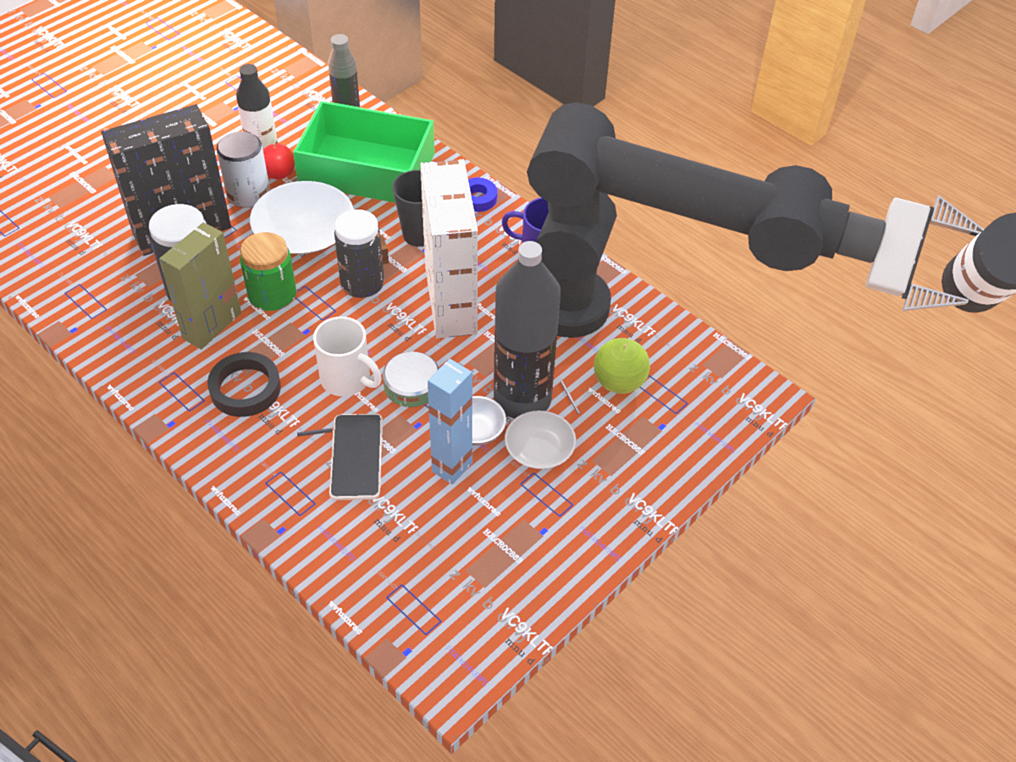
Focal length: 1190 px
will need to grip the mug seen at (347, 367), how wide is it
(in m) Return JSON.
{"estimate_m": 0.08}
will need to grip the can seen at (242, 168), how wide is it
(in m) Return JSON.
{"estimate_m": 0.07}
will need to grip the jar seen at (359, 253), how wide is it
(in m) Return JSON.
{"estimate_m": 0.07}
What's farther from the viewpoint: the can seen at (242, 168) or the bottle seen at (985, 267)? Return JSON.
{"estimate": "can"}
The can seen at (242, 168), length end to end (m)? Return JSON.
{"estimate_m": 0.12}
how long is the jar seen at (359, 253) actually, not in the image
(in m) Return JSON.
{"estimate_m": 0.14}
